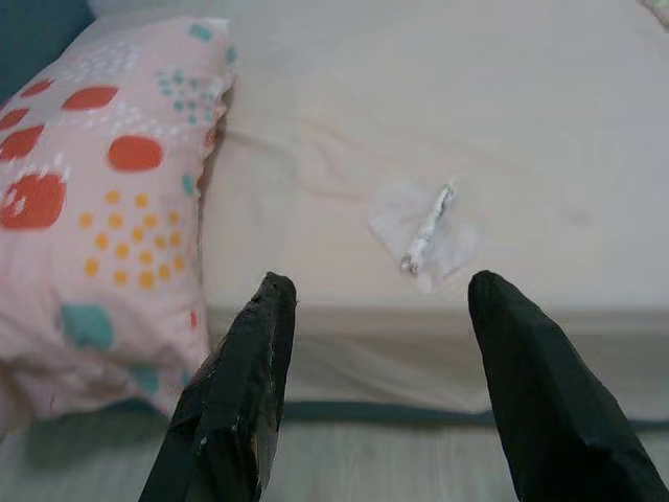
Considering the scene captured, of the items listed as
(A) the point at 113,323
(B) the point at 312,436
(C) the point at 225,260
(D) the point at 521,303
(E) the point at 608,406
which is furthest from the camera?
(B) the point at 312,436

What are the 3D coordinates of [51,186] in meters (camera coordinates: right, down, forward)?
(-0.277, -0.062, 0.414)

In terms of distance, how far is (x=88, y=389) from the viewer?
0.453 metres

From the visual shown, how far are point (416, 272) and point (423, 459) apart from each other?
447mm

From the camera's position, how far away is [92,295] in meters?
0.381

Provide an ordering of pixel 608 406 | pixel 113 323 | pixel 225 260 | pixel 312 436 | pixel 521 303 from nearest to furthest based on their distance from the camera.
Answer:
pixel 608 406
pixel 521 303
pixel 113 323
pixel 225 260
pixel 312 436

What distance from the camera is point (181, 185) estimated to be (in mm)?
472

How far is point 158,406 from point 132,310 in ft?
0.440

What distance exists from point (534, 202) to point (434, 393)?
27.8 centimetres

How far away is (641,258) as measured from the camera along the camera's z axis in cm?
45.6

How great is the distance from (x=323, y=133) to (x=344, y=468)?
57.7cm

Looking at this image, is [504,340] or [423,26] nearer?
[504,340]

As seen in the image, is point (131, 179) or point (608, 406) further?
point (131, 179)

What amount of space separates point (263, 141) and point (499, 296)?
60.2cm

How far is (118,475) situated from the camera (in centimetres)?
81.7

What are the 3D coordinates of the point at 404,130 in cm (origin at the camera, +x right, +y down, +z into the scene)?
(9.7, -17.7, 62.8)

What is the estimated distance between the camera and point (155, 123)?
495 millimetres

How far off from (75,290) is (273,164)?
1.035 feet

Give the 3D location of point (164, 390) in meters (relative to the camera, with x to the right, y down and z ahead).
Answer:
(-0.181, 0.146, 0.448)

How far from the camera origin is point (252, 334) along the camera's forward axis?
76mm

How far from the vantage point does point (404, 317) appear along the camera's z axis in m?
0.464

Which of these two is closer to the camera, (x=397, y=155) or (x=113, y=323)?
(x=113, y=323)

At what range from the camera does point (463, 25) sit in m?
0.804
